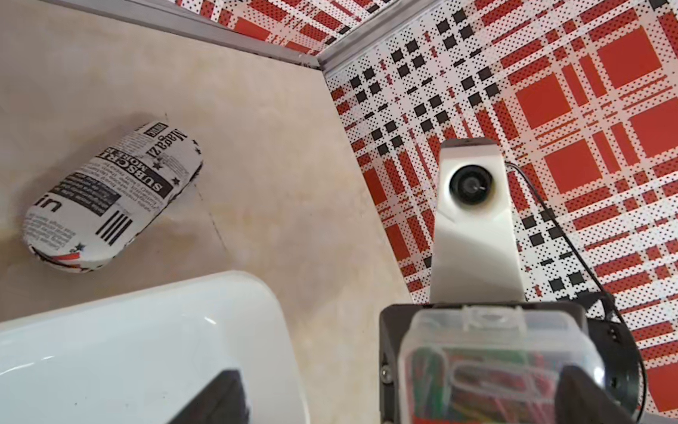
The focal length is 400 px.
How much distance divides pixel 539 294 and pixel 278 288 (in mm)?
466

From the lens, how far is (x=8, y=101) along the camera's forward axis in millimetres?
328

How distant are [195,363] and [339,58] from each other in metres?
0.58

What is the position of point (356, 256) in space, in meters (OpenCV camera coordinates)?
(0.032, 0.060, 0.628)

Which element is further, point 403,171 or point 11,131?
point 403,171

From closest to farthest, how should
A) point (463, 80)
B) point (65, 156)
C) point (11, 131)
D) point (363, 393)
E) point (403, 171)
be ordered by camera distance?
point (11, 131) → point (65, 156) → point (363, 393) → point (463, 80) → point (403, 171)

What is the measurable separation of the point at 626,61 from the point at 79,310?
0.72m

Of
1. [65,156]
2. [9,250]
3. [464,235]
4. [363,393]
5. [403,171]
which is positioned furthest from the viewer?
[403,171]

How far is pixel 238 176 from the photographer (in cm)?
48.7

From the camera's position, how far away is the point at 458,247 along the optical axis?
203 mm

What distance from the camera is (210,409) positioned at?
8.9 cm

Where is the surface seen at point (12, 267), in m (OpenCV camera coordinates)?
(-0.208, 0.030, 0.301)

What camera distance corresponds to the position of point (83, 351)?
0.32m

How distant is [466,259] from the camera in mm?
204

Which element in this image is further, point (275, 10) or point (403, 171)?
point (403, 171)

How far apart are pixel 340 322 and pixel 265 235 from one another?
0.494 ft

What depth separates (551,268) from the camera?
0.66 m

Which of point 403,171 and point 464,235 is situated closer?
point 464,235

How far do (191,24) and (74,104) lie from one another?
21.0 cm

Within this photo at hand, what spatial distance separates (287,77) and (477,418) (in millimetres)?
607

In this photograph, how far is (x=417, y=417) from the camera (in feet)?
0.36

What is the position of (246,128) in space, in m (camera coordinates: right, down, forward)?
(-0.113, -0.102, 0.525)

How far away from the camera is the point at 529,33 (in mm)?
621
